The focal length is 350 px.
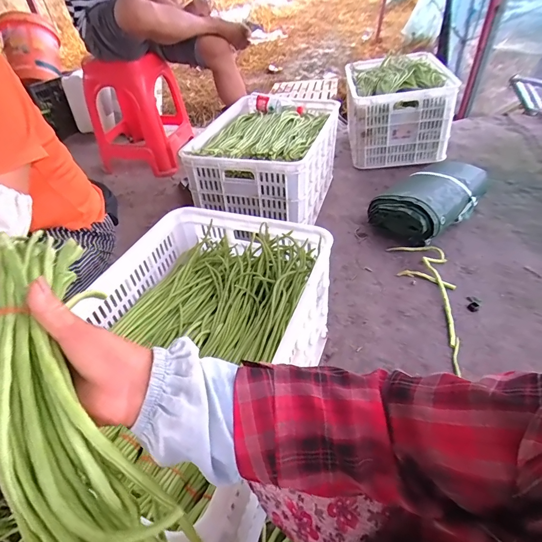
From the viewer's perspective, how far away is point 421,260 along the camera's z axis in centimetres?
113.6

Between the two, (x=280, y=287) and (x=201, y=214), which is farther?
(x=201, y=214)

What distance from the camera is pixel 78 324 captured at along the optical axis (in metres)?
0.281

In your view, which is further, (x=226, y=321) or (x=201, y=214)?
(x=201, y=214)

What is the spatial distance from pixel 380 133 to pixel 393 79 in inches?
9.46

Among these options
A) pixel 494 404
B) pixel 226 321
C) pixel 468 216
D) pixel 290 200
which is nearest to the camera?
pixel 494 404

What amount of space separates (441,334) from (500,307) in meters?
0.223

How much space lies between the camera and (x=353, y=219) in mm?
1343

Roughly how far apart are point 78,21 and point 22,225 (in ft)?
3.745

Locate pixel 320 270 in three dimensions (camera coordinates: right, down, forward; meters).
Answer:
(0.107, -0.002, 0.773)

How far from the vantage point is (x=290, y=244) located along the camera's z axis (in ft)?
2.634

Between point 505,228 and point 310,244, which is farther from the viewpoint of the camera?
point 505,228

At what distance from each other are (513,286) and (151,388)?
3.668ft

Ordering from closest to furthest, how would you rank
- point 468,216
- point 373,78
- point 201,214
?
1. point 201,214
2. point 468,216
3. point 373,78

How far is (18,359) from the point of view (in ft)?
0.875

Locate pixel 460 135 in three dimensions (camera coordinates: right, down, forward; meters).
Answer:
(0.953, -0.678, 1.776)

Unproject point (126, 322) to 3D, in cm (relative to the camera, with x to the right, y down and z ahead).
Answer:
(-30.8, 10.9, 75.2)

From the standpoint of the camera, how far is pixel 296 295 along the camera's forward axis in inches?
28.66

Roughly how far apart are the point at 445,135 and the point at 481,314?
2.729 ft

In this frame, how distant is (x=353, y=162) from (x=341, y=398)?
1512 millimetres

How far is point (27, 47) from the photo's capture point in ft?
5.867

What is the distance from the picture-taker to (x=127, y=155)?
1604 millimetres

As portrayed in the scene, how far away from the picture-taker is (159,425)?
26.5cm
